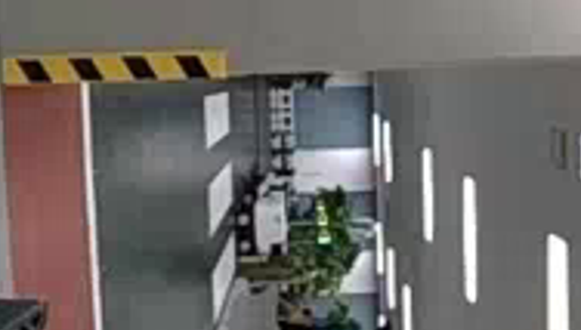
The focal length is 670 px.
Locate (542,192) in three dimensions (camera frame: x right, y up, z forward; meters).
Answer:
(1.752, -0.188, 4.664)

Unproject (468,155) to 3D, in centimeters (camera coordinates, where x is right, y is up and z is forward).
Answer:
(179.7, 10.3, 677.0)

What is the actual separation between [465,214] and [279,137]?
14.806 feet

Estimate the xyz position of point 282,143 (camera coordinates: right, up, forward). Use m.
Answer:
(-0.123, 0.365, 10.751)

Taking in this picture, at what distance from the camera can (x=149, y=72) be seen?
7.654ft

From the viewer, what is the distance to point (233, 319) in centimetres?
802.5

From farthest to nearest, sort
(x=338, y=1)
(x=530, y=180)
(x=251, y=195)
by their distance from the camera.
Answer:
(x=251, y=195)
(x=530, y=180)
(x=338, y=1)

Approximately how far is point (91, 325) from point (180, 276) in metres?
2.13

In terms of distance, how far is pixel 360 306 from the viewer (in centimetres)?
1065.4

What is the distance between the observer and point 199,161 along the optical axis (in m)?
6.61

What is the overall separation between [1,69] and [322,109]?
854.9 centimetres

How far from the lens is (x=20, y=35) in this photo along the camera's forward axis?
91.92 inches

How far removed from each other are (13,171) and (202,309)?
4.11 m

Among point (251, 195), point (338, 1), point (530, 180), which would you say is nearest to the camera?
point (338, 1)

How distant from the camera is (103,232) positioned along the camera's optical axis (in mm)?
3667

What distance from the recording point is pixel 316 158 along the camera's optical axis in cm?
1079.2

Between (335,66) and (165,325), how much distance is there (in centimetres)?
326.9

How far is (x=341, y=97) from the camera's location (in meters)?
10.72

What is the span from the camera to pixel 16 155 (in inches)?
104.95

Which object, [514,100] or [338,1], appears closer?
[338,1]

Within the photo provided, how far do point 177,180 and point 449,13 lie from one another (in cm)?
370.7

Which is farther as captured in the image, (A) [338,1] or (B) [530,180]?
(B) [530,180]
